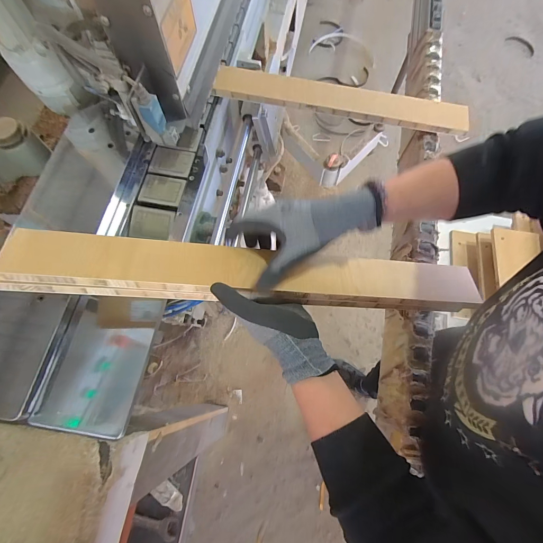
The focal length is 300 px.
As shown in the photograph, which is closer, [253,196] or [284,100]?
[284,100]

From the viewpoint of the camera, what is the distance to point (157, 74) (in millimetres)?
481

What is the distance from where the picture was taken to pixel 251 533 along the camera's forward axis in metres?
1.161

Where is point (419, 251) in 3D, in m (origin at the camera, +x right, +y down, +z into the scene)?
(0.271, -0.036, 0.540)

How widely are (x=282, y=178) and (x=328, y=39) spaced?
3.939 ft

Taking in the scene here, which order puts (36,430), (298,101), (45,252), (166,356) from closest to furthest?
1. (45,252)
2. (36,430)
3. (298,101)
4. (166,356)

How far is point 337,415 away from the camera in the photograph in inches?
12.71

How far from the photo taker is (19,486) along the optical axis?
1.333ft

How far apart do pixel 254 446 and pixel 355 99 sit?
1.286 meters

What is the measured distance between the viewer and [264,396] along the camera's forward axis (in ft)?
4.090

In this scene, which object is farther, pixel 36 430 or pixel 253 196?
pixel 253 196

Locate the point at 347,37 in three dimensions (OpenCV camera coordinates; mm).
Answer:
(526, -1582, 2137)

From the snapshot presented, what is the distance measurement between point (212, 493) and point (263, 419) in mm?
340

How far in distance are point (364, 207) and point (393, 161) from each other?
1.705 m

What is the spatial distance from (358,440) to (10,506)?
0.459 metres

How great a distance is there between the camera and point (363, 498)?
0.267 metres

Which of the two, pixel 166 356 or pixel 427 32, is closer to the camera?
pixel 427 32

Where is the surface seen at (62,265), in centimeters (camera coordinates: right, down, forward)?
(-24.5, -0.6, 37.2)

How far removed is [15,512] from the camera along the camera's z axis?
0.394 metres

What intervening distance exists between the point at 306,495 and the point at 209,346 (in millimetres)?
688

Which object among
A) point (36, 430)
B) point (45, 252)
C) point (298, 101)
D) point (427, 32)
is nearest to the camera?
point (45, 252)

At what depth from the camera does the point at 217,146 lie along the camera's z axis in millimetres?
666

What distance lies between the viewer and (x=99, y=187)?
857 millimetres
